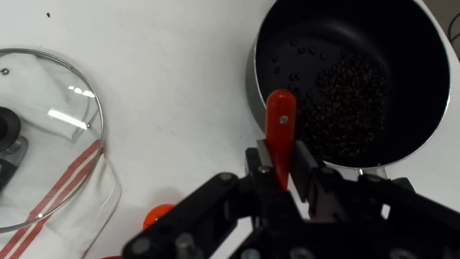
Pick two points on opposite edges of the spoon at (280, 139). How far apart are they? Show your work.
Real span ≈ 1.8 cm
Edge pixels: (265, 138), (294, 140)
Span in pixels = √((294 - 265)² + (140 - 138)²) = 29 px
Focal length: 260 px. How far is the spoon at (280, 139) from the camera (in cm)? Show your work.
Distance = focal length × real span / span in pixels = 260 × 1.8 / 29 = 16.1 cm
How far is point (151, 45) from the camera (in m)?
0.41
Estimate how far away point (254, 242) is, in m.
0.09
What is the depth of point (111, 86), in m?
0.39
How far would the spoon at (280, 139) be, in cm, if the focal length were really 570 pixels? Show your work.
Distance = focal length × real span / span in pixels = 570 × 1.8 / 29 = 35.4 cm
